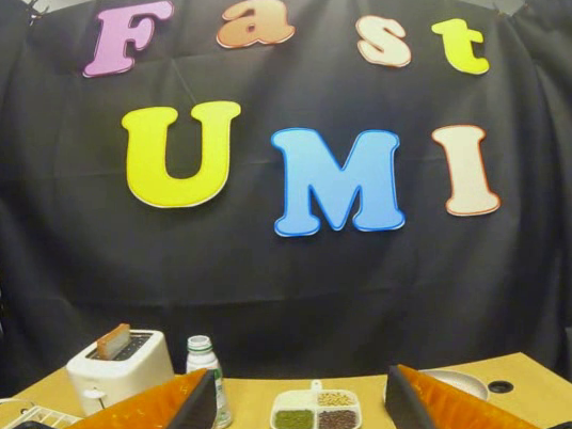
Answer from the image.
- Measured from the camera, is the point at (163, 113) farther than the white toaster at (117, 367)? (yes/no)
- yes
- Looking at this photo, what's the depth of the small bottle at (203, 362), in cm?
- 46.6 cm
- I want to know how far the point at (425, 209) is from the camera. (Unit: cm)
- 90.8 cm
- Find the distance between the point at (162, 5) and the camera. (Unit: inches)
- 37.7 in
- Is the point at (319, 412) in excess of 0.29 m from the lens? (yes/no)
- yes
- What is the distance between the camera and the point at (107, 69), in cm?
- 91.0 cm
